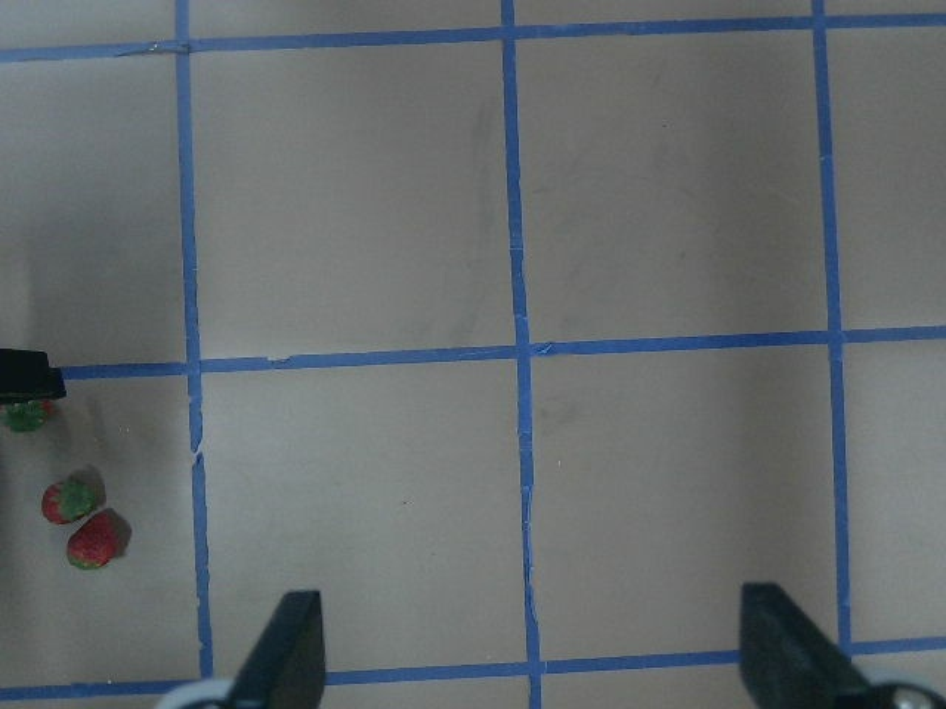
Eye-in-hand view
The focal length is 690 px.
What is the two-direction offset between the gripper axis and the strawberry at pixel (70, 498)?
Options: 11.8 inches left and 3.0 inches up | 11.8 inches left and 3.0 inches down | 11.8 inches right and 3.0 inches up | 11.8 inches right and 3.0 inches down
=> 11.8 inches left and 3.0 inches down
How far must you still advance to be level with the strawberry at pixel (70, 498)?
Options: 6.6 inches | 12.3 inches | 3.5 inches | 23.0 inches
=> 12.3 inches
